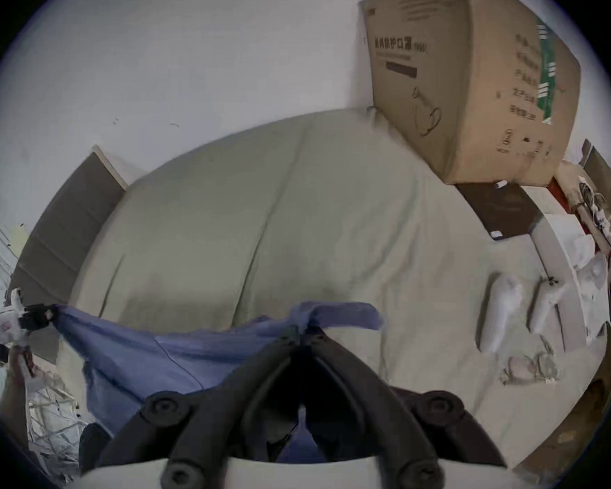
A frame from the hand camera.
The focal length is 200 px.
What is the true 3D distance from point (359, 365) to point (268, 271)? It's about 26.1 cm.
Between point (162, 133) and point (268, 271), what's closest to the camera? Point (268, 271) sits closer.
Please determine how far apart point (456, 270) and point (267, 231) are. 33.7 cm
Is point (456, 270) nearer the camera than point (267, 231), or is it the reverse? That's point (456, 270).
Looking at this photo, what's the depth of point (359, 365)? Approximately 6.8 cm.
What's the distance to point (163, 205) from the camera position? Somewhere near 54.4 cm.
